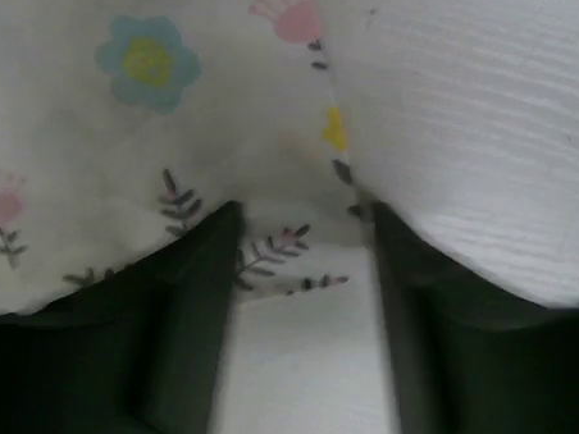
<question>Tell me the gap between the fingertips and the cloth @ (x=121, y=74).</question>
<answer>2.5 in</answer>
